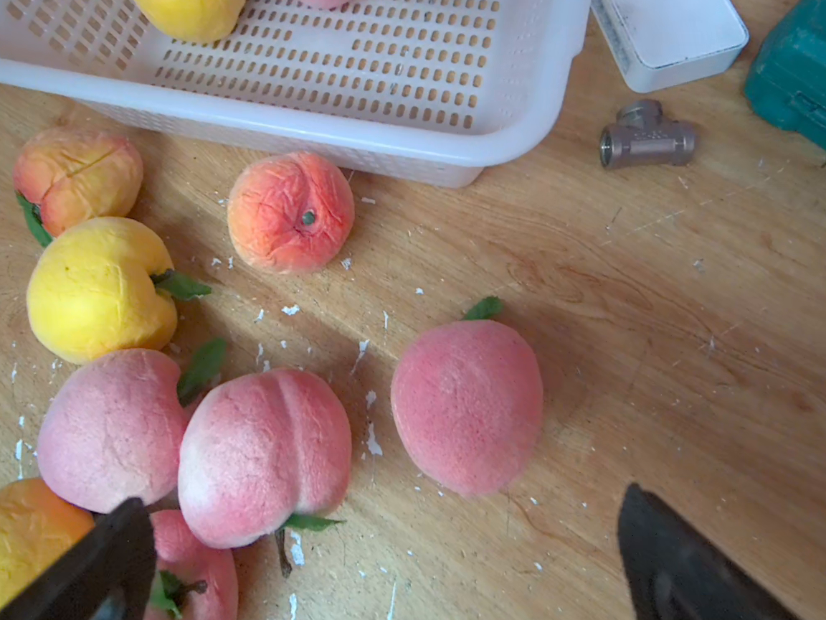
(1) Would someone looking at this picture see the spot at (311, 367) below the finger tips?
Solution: No.
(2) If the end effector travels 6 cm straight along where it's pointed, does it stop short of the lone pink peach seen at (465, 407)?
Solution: yes
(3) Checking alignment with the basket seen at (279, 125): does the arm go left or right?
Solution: Left.
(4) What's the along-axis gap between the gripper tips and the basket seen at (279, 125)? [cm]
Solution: Approximately 16.2 cm.
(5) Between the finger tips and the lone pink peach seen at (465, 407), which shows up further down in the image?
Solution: The finger tips are further down in the image.
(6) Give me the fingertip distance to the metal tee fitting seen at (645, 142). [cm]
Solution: Distance is 26.7 cm.
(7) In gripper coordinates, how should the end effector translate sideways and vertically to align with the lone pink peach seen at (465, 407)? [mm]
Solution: Move the gripper 32 mm to the right and 62 mm down.
